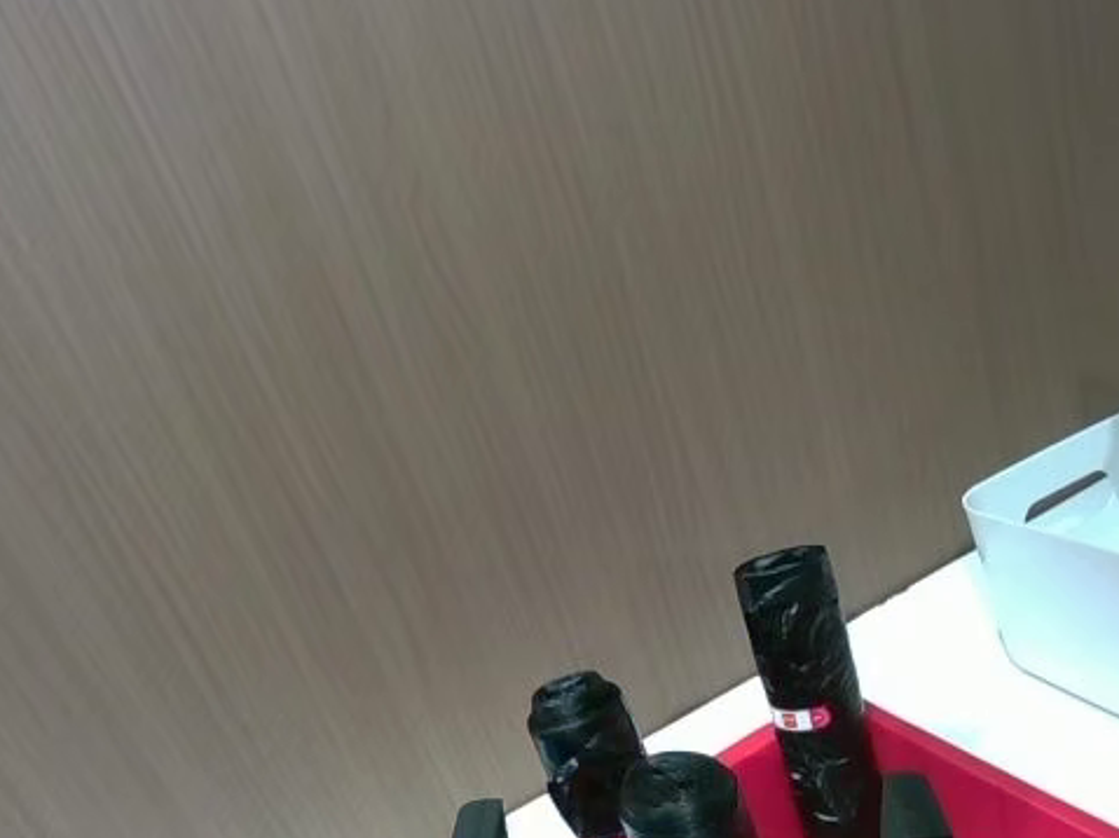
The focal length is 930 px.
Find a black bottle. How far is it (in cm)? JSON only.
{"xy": [785, 586], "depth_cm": 42.3}
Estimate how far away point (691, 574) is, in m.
0.631
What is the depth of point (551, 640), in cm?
59.2
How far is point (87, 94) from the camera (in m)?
0.431
